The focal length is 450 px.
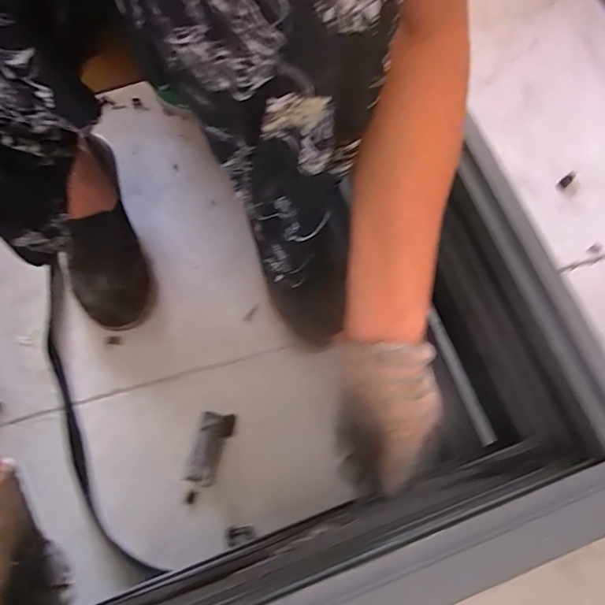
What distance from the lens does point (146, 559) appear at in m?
0.472

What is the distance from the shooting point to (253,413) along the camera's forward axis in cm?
52.3

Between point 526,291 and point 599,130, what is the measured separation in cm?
49.2

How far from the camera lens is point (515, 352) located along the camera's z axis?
378mm

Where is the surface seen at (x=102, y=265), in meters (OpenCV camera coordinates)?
(-0.232, -0.043, 0.517)

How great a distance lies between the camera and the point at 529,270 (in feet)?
1.121

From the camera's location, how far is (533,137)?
655 millimetres

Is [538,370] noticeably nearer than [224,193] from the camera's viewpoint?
Yes

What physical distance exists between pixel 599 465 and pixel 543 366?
0.076 m

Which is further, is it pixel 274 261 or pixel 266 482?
pixel 266 482

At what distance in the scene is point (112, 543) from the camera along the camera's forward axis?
0.476 m

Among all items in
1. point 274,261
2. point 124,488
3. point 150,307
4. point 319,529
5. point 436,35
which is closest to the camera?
point 436,35

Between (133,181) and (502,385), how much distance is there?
1.693 feet

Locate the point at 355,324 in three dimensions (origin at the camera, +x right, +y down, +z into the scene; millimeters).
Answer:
(40, 17, 337)

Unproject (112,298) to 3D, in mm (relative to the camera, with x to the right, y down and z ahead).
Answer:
(-222, -5, 521)

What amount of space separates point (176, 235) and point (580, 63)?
0.679 metres

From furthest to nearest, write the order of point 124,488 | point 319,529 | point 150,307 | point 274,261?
point 150,307, point 124,488, point 274,261, point 319,529

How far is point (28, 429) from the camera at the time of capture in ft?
1.651

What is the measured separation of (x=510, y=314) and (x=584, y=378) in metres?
0.073

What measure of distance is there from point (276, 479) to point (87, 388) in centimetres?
24.3

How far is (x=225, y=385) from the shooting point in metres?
0.530

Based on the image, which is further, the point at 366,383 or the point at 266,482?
the point at 266,482

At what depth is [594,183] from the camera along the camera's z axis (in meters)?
0.628
